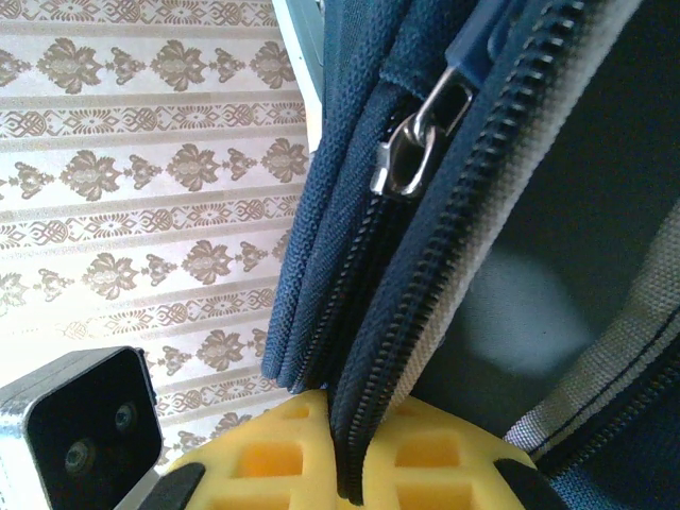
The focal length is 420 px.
> the depth at the surface at (30, 143) (millimeters)?
531 millimeters
> Let me know the depth of the surface at (325, 357). Use millimeters.
91 millimeters
> Estimate the distance from the camera to the surface at (396, 155). Use millimeters.
74 millimeters
> Calculate the distance from the surface at (364, 79) to the surface at (208, 185). Use millimeters.
578 millimeters
> Figure out whether the surface at (208, 185) or the surface at (364, 79) is nearer the camera.
The surface at (364, 79)
> Let me know the depth of the surface at (190, 447). Use millimeters.
649 millimeters
